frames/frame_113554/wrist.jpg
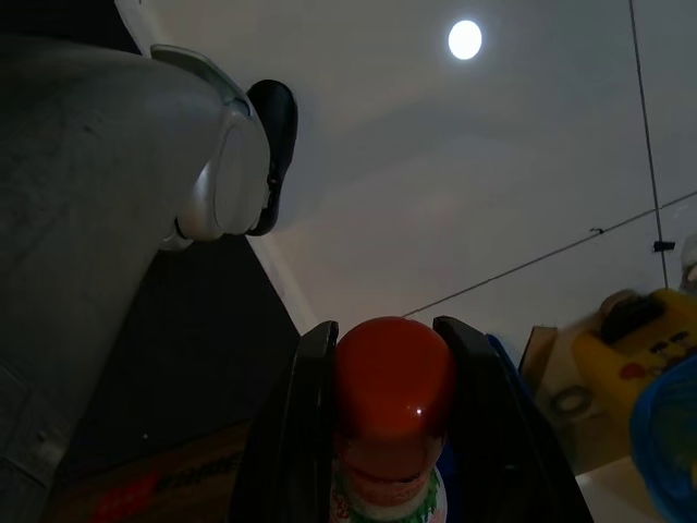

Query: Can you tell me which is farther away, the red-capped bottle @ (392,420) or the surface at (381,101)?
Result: The surface at (381,101)
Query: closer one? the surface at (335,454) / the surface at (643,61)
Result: The surface at (335,454)
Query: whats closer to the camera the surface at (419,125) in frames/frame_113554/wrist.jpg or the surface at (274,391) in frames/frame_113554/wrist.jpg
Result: The surface at (274,391) in frames/frame_113554/wrist.jpg
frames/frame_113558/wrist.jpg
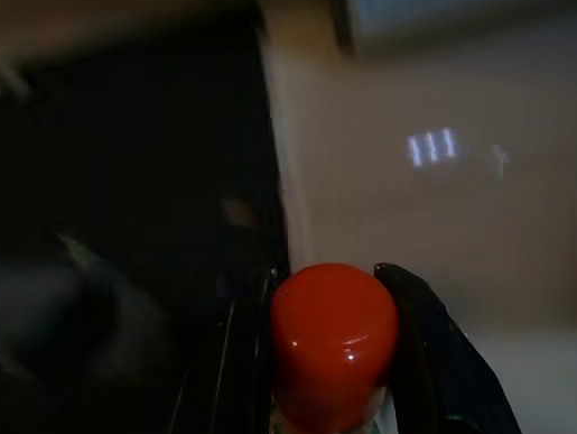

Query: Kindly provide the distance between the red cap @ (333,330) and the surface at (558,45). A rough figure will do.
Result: About 935 mm
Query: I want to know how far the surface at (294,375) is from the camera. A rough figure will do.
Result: About 78 mm
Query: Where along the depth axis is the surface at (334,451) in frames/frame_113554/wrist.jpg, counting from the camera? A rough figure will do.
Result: About 94 mm
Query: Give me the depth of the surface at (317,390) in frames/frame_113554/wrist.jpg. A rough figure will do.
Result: About 74 mm
